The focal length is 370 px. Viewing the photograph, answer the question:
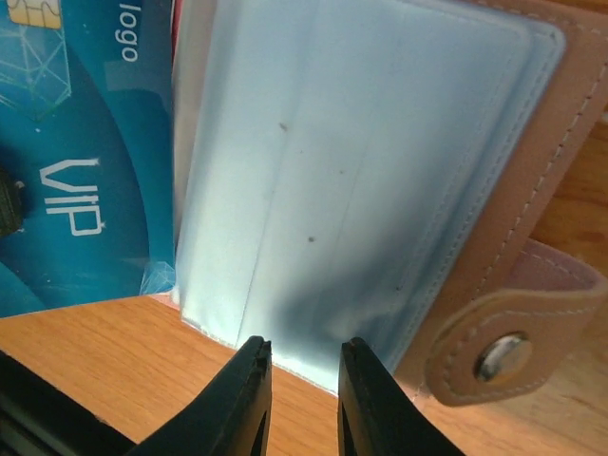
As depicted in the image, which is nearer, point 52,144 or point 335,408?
point 52,144

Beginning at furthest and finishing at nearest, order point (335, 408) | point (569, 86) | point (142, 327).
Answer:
point (142, 327), point (335, 408), point (569, 86)

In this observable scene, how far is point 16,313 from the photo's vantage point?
0.092 meters

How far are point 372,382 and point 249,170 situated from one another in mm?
55

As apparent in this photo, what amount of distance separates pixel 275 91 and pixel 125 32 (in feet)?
0.113

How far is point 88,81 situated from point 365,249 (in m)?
0.072

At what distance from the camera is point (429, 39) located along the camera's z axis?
2.82 inches

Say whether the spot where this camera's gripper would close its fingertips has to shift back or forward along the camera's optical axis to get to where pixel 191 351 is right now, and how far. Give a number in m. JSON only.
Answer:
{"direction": "forward", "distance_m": 0.033}

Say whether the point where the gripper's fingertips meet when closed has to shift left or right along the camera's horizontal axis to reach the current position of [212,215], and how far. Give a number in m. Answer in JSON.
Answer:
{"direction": "left", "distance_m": 0.026}

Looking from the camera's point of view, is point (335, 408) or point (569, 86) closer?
point (569, 86)

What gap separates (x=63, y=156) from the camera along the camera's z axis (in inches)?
3.28

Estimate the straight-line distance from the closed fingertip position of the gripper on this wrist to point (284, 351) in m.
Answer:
0.011

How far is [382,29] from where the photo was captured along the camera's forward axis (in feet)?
0.240

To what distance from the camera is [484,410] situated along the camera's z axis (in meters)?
0.094

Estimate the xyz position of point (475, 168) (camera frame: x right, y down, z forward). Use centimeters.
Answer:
(3.5, -1.2, 7.6)

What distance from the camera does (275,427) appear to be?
12.5 cm

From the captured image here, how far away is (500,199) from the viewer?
7.7 centimetres

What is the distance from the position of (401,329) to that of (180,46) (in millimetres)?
87

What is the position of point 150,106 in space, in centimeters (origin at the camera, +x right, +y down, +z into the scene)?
(-3.7, -2.9, 9.0)

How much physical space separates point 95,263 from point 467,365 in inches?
3.67

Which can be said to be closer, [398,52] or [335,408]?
[398,52]

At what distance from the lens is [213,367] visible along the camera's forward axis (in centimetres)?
12.7

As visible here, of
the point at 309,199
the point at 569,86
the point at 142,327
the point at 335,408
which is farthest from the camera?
the point at 142,327

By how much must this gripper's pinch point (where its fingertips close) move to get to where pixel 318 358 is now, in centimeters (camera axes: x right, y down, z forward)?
(0.3, 0.4, 0.6)

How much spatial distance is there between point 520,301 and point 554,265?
0.012 meters

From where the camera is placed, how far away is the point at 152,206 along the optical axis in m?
0.098

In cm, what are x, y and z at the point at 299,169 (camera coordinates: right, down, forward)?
(-0.1, -1.3, 8.7)
